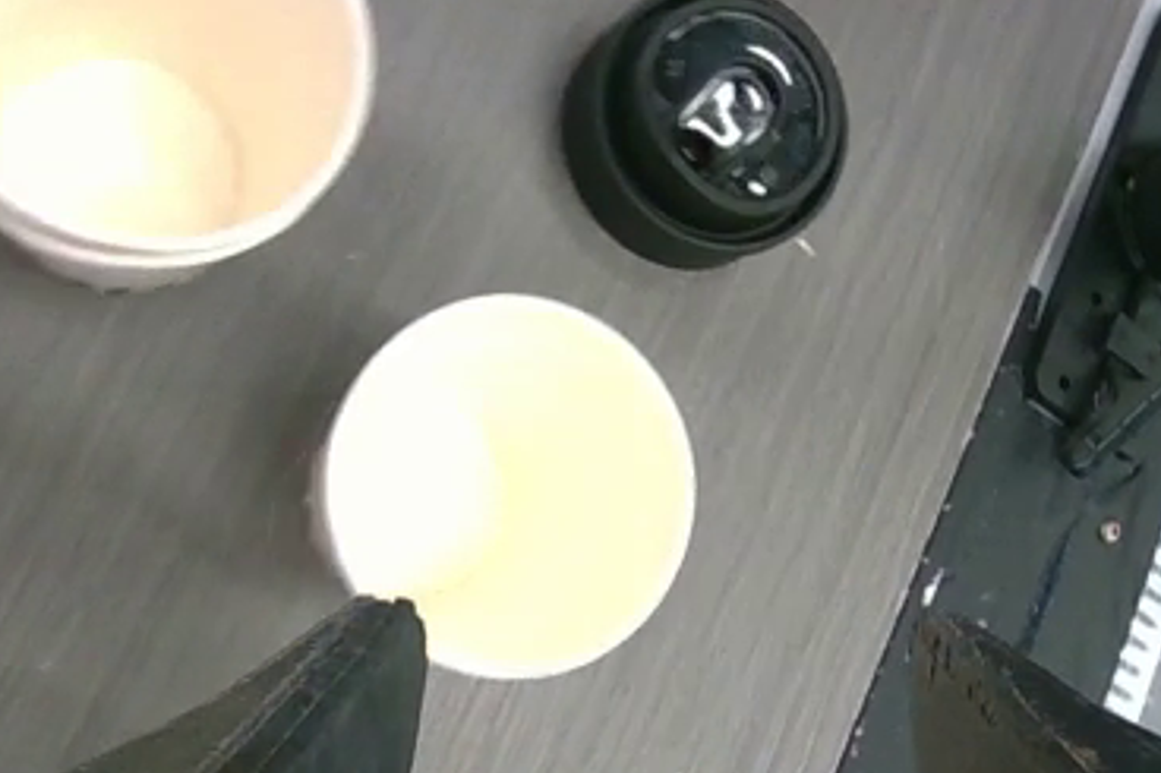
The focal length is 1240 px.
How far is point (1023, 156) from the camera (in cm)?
50.2
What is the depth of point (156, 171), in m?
0.343
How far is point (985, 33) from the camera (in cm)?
49.6
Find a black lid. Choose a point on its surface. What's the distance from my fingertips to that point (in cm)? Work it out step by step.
Where the fingertips would meet: pixel (659, 622), depth ≈ 14.9 cm
Black lid: pixel (708, 102), depth ≈ 38.5 cm
Forward = object depth − fingertip depth = 38.5 − 14.9 = 23.6 cm
Right of the fingertips ≈ 1.0 cm
Down from the fingertips ≈ -13.3 cm
Total distance = √(forward² + right² + down²) = √(23.6² + 1.0² + (-13.3)²) = 27.1 cm
